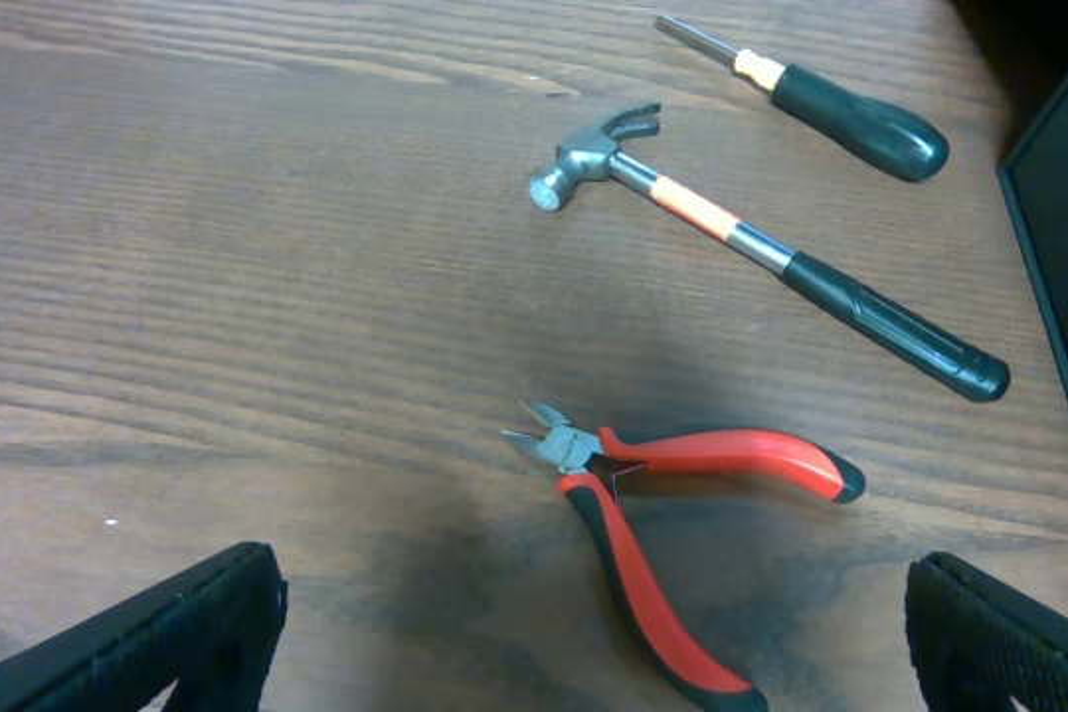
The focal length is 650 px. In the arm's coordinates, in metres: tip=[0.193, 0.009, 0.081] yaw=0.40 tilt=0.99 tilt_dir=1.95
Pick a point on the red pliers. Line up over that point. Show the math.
Red pliers: pixel (726, 451)
Going straight down, the gripper lands at: (586, 653)
Gap right in the image ≈ 0.041 m
Gap up in the image ≈ 0.054 m
Image right, in the arm's axes = (cos(yaw), sin(yaw)) = (cos(0.40), sin(0.40)) = (0.921, 0.389)
Image up, in the arm's axes = (-sin(yaw), cos(yaw)) = (-0.389, 0.921)
Move = gap right × image right + gap up × image up = 0.041 × (0.921, 0.389) + 0.054 × (-0.389, 0.921) = (0.017, 0.066) m
New position = tip + move = (0.193, 0.009) + (0.017, 0.066) = (0.210, 0.075) m
Length of the move = √(0.017² + 0.066²) = 0.068 m
Lined up to begin with (within 0.02 m)? 0.068 ≥ 0.02, so no
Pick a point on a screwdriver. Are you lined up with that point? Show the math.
Screwdriver: pixel (885, 135)
Going straight down, the gripper lands at: (586, 653)
Gap right in the image ≈ 0.118 m
Gap up in the image ≈ 0.189 m
Image right, in the arm's axes = (cos(yaw), sin(yaw)) = (cos(0.40), sin(0.40)) = (0.921, 0.389)
Image up, in the arm's axes = (-sin(yaw), cos(yaw)) = (-0.389, 0.921)
Move = gap right × image right + gap up × image up = 0.118 × (0.921, 0.389) + 0.189 × (-0.389, 0.921) = (0.035, 0.220) m
New position = tip + move = (0.193, 0.009) + (0.035, 0.220) = (0.228, 0.229) m
Length of the move = √(0.035² + 0.220²) = 0.223 m
Lined up (within 0.02 m)? 0.223 ≥ 0.02, so no
